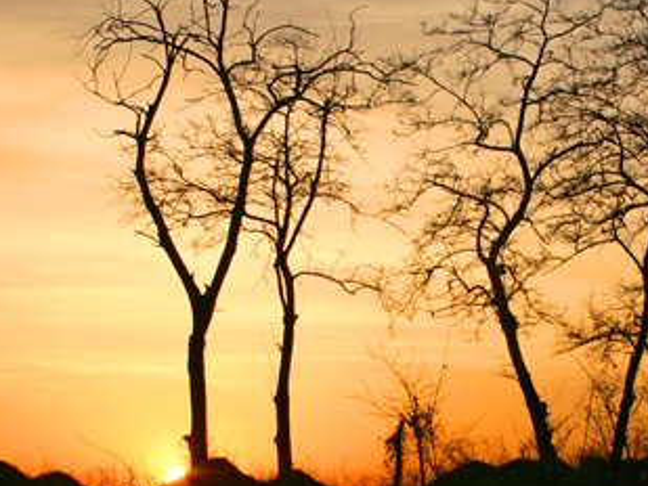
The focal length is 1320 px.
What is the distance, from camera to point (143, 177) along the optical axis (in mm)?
26714

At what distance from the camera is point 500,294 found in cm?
2682

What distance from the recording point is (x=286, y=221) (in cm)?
2844

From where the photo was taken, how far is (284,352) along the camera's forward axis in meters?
27.7

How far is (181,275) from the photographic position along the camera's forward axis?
26.0m

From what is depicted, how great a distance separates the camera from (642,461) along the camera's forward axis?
28.0 meters

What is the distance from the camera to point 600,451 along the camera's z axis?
2932cm

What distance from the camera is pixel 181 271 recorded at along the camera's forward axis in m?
26.0

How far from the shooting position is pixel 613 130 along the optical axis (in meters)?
26.5
